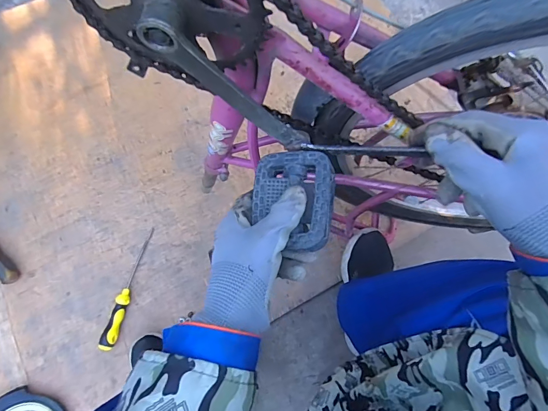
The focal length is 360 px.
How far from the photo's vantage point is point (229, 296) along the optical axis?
0.281 metres

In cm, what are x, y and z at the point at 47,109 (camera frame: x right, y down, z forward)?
(-53.5, -22.5, 84.2)

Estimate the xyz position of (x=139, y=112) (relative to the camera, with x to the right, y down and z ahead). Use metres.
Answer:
(-0.322, -0.224, 0.855)

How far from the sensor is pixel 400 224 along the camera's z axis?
2.597 feet

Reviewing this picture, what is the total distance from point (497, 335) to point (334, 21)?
322 millimetres

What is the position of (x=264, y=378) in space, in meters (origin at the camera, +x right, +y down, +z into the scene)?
(-0.018, 0.350, 0.723)

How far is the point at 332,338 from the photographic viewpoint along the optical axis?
0.757 m

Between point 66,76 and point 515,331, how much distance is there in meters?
1.001

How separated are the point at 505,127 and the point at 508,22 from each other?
76 mm

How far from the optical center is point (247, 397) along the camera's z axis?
0.868 ft

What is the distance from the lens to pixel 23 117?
0.829 m

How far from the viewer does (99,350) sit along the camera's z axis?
693 mm

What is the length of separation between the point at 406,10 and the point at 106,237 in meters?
0.981

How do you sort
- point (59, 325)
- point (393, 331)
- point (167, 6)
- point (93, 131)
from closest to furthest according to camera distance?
point (167, 6), point (393, 331), point (59, 325), point (93, 131)

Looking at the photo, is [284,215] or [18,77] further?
[18,77]

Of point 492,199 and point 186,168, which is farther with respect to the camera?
point 186,168

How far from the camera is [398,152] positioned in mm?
312

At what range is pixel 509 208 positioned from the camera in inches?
9.58

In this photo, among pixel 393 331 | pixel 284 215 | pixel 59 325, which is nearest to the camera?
pixel 284 215

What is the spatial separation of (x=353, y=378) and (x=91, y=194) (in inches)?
25.55

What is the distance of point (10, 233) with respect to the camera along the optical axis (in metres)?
0.757

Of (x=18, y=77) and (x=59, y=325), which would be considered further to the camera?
(x=18, y=77)

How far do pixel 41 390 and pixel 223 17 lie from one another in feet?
2.488
